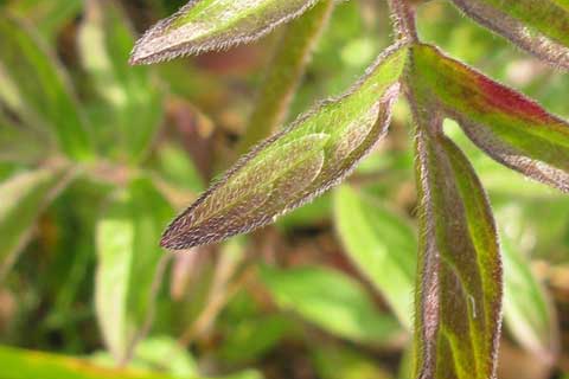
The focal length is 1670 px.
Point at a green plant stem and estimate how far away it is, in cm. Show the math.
Location: (285, 74)
Edges: (240, 154), (320, 0)
Apparent size = √((320 - 240)² + (154 - 0)²) = 174 px
Actual size ≈ 2.1 cm
Distance from the camera = focal length × actual size / apparent size = 1670 × 2.1 / 174 = 20.2 cm
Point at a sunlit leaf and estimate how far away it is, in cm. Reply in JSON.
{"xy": [550, 17], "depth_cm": 16.1}
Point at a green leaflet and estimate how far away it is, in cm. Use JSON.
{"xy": [534, 139], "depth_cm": 16.0}
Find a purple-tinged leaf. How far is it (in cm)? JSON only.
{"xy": [453, 315], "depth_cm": 15.5}
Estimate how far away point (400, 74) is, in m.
0.163
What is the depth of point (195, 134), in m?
0.251
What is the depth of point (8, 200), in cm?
21.4
